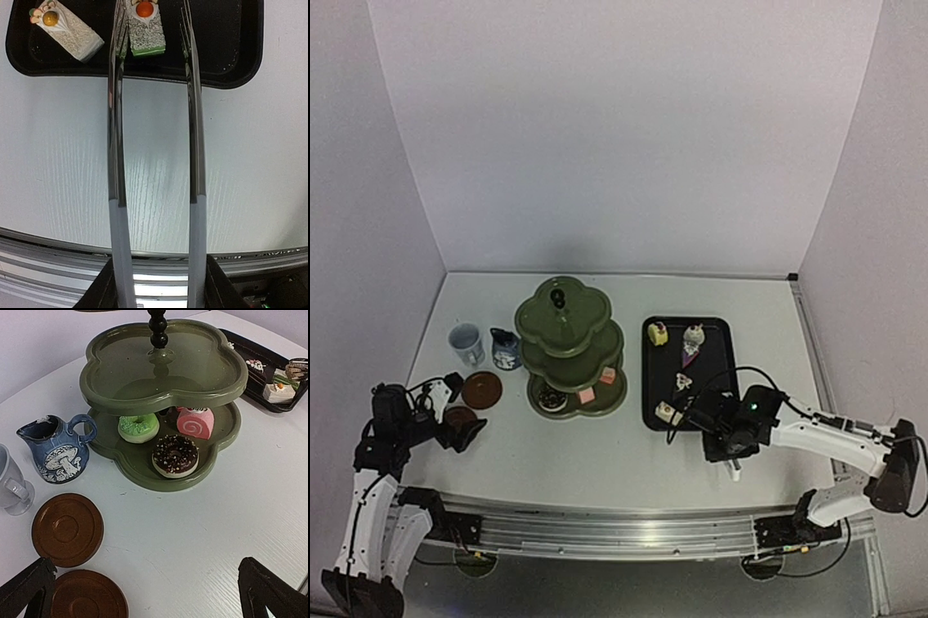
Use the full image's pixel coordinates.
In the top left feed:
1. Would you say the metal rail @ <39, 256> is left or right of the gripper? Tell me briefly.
Left for the metal rail @ <39, 256>.
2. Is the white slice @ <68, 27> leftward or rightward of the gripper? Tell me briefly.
The answer is left.
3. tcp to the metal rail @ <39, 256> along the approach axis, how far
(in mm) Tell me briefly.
88 mm forward.
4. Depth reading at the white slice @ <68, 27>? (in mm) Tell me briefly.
About 147 mm from the camera.
